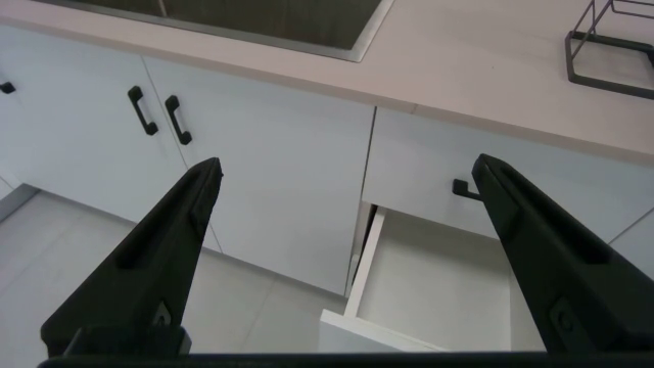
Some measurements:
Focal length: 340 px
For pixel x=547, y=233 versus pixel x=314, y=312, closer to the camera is pixel x=547, y=233.
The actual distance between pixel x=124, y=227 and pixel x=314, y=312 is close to 69.3 cm.
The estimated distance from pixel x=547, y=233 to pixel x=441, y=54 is 48.1 cm.
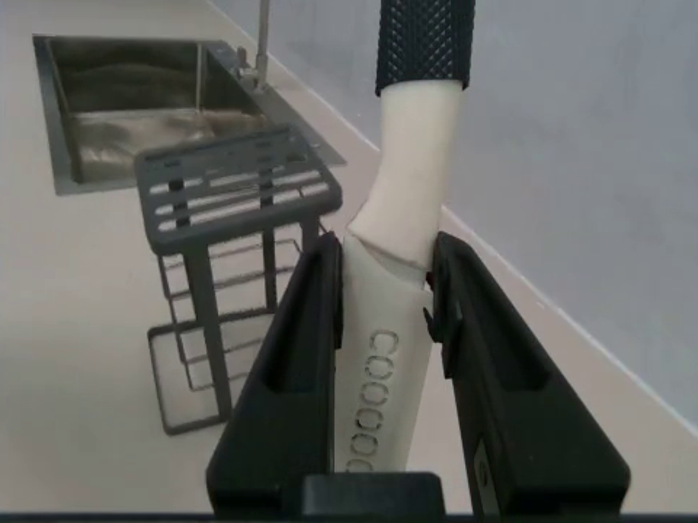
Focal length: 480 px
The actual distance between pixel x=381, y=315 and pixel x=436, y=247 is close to 2.1 cm.
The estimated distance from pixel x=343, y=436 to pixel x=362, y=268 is 4.6 cm.
